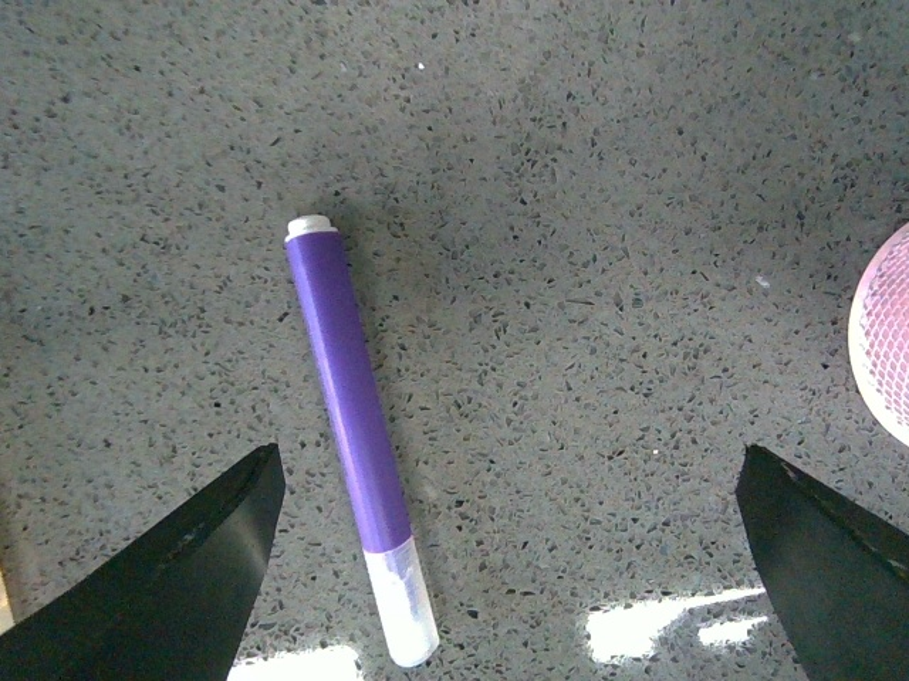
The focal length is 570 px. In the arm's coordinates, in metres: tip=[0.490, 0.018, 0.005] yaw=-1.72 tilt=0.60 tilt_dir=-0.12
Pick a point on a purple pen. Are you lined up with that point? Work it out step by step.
Purple pen: pixel (314, 244)
Going straight down, the gripper lands at: (485, 436)
Gap right in the picture ≈ -0.049 m
Gap up in the picture ≈ 0.053 m
Picture right, in the arm's axes = (cos(yaw), sin(yaw)) = (cos(-1.72), sin(-1.72)) = (-0.149, -0.989)
Picture up, in the arm's axes = (-sin(yaw), cos(yaw)) = (0.989, -0.149)
Move = gap right × picture right + gap up × picture up = -0.049 × (-0.149, -0.989) + 0.053 × (0.989, -0.149) = (0.060, 0.041) m
New position = tip + move = (0.490, 0.018) + (0.060, 0.041) = (0.550, 0.059) m
Length of the move = √(0.060² + 0.041²) = 0.073 m
Lined up (within 0.02 m)? 0.073 ≥ 0.02, so no
